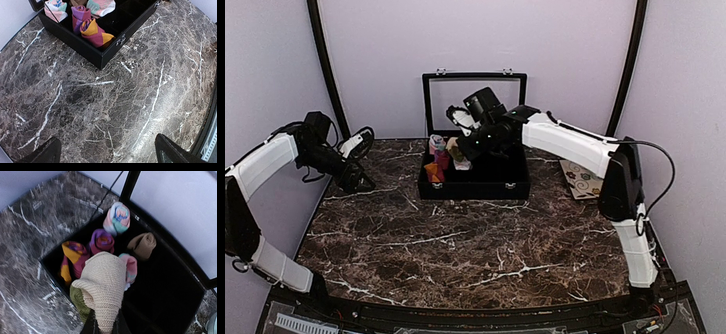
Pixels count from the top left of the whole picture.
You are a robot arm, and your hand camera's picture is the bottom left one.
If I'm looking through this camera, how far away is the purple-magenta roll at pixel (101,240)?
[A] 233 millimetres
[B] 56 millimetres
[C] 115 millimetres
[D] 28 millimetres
A
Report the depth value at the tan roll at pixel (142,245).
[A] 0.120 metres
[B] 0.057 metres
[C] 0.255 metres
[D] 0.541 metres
C
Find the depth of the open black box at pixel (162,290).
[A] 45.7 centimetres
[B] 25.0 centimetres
B
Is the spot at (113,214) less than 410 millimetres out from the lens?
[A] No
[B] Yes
B
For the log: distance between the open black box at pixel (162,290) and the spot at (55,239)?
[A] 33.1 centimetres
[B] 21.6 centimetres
A
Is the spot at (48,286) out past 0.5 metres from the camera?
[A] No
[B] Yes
A
